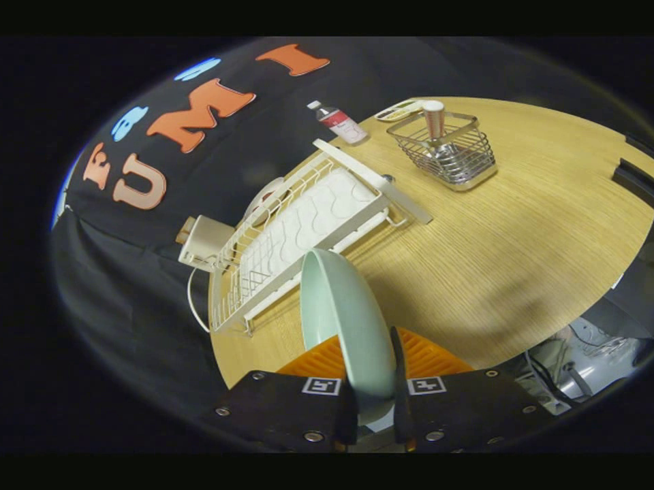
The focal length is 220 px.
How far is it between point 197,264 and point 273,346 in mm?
412

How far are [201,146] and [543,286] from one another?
0.91m

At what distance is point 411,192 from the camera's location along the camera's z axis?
10.66 inches

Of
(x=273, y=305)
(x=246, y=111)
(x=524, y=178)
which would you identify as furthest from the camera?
(x=246, y=111)

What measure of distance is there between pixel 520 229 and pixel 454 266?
0.08 metres

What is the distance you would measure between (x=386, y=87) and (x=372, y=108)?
0.11m

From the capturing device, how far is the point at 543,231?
13.7 centimetres

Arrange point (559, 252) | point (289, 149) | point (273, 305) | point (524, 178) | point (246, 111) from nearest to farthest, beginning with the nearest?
point (559, 252)
point (524, 178)
point (273, 305)
point (246, 111)
point (289, 149)

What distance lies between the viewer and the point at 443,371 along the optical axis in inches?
2.81

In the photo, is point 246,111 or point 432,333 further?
point 246,111

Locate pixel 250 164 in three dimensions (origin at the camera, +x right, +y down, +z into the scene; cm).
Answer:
(-28.2, -32.5, 71.5)

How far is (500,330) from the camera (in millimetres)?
137

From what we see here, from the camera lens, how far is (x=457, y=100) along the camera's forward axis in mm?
292

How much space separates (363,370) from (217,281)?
45.6 cm

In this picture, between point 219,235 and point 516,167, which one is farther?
point 219,235

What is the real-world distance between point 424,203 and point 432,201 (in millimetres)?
10

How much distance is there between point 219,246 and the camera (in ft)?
2.03

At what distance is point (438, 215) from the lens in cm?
22.9

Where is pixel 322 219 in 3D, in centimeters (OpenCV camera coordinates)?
(-0.8, -5.0, 37.7)

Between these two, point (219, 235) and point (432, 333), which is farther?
point (219, 235)

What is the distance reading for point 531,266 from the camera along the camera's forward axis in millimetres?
137

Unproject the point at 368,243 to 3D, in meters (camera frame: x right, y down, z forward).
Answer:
(0.053, -0.002, 0.284)

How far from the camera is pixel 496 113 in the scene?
0.22 metres
